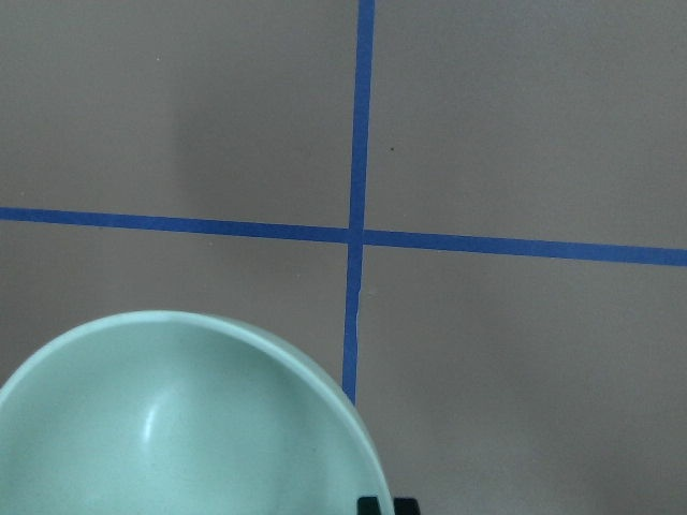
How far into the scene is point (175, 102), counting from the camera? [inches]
13.4 inches
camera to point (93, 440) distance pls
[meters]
0.184 meters
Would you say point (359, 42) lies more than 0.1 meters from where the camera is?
yes
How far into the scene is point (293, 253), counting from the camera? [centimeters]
33.9 centimeters
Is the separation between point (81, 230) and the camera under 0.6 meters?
yes
